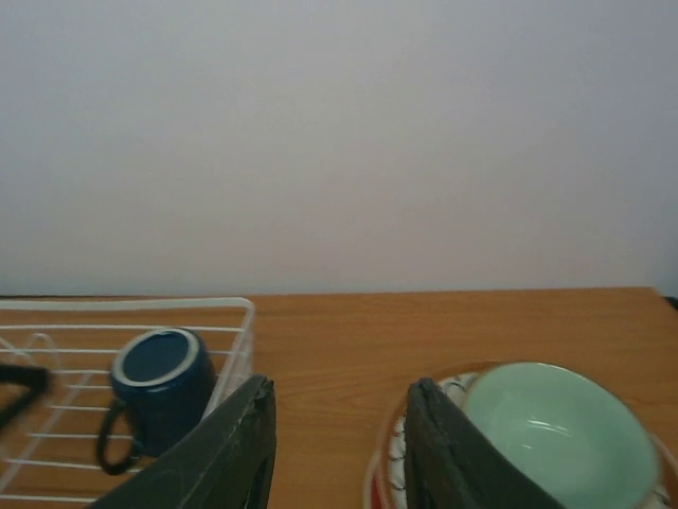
As far as I can tell, the spot at (340, 262) is 23 inches from the camera.
Relative to the camera, the spot at (342, 133) sits at a depth of 20 inches.
The spot at (210, 292) appears at a camera distance of 25 inches.
